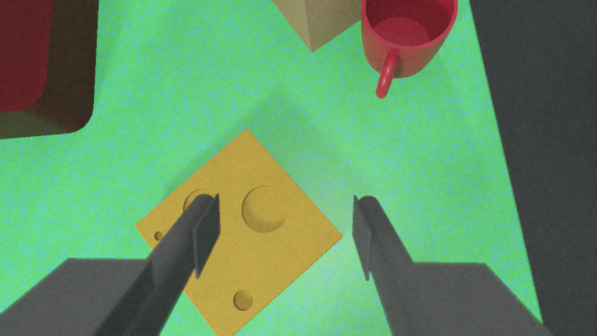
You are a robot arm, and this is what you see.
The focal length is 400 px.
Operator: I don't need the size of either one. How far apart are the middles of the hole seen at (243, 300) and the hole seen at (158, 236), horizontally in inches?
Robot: 4
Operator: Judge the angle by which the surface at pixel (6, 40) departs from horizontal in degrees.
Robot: 0
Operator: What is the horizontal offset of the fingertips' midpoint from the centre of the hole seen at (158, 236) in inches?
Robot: 5
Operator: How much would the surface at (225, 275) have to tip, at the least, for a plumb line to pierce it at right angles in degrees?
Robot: 0
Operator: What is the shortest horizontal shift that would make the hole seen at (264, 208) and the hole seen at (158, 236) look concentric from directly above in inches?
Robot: 4
